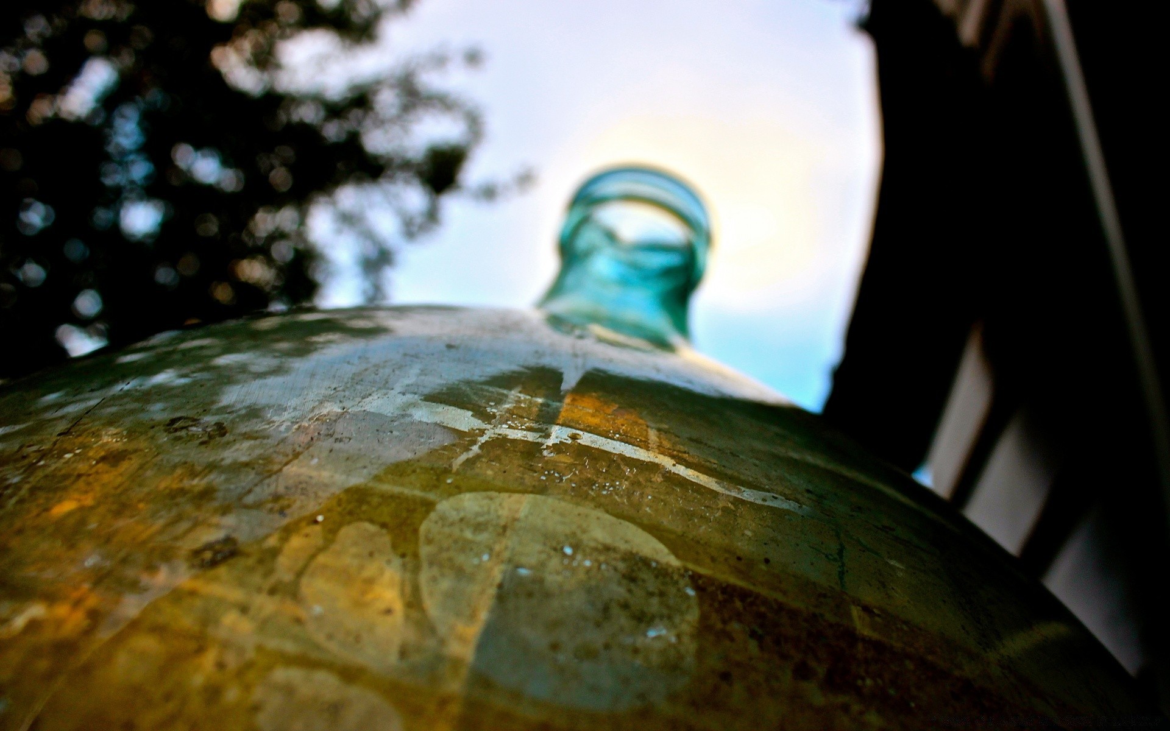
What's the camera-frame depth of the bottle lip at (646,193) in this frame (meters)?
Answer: 0.298 m.
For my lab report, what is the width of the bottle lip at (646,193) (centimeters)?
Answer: 5.2 cm.
